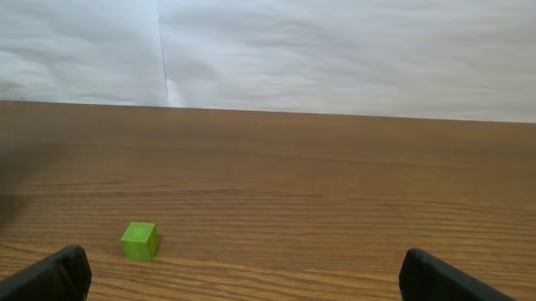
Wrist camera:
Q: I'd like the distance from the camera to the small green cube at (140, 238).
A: Looks like 30.8 cm.
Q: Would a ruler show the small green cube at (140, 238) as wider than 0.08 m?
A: No.
